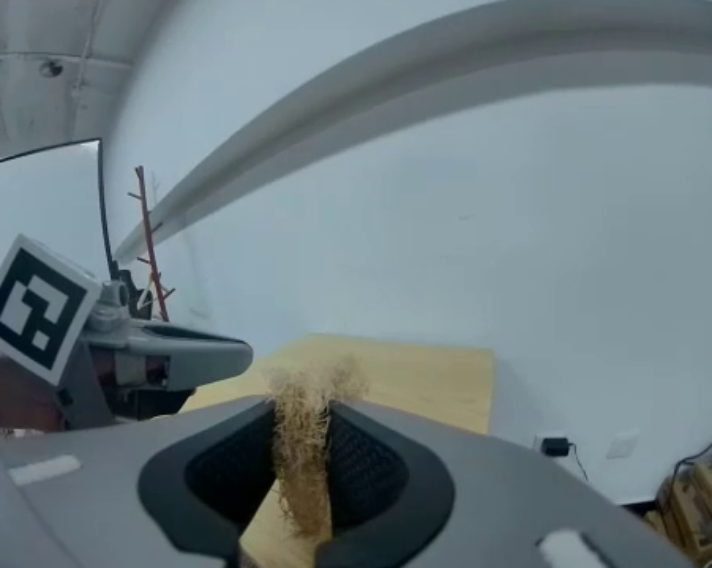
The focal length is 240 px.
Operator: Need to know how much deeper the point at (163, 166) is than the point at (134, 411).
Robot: 762 millimeters.
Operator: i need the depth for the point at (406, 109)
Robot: It's about 526 millimeters away.
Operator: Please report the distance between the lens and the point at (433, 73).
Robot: Its depth is about 472 millimeters.
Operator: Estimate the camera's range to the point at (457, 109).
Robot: Depth: 478 millimeters.
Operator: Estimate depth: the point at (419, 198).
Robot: It's 571 millimeters away.
